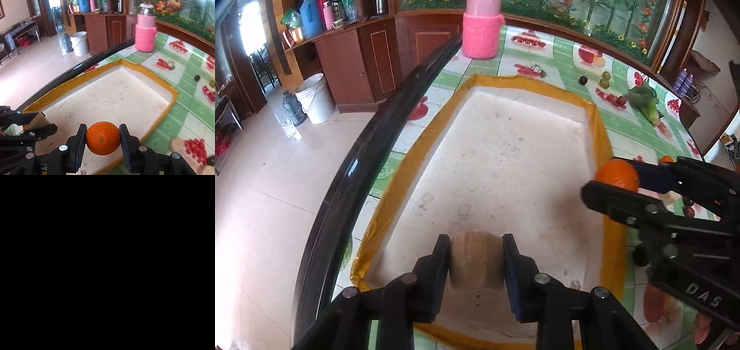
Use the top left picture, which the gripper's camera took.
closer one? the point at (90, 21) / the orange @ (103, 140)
orange @ (103, 140)
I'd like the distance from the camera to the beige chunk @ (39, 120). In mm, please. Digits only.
139
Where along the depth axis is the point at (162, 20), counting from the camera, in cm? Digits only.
94.6
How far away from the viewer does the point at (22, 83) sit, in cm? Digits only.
154.7
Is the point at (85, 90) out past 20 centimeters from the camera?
yep
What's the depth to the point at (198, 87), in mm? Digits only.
271
